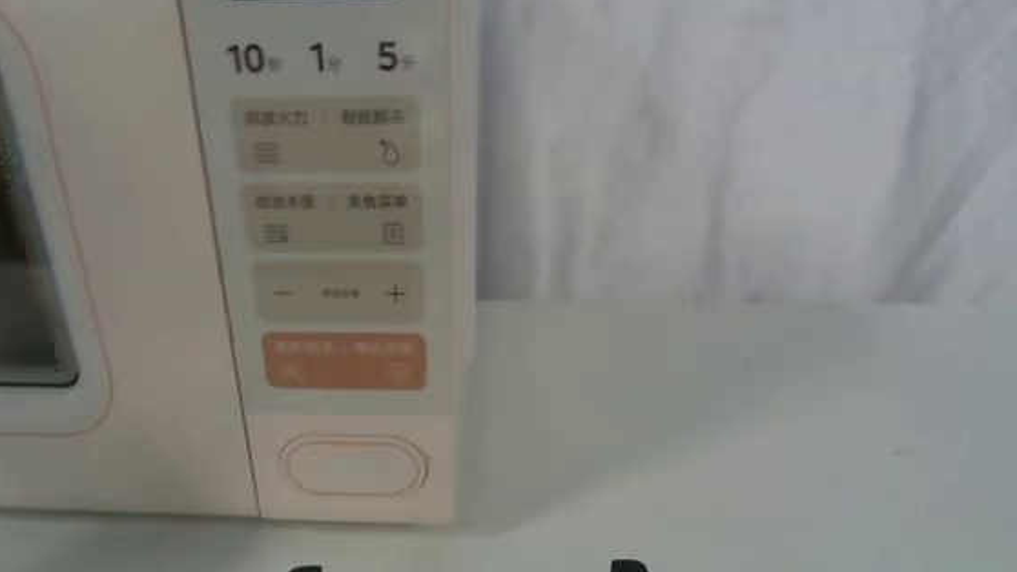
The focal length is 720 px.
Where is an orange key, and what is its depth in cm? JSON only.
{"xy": [345, 359], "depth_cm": 25.5}
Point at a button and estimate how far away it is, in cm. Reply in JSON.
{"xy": [352, 467], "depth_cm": 27.7}
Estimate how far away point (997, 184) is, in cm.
53.9
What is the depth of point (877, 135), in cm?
52.8
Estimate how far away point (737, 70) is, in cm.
51.4
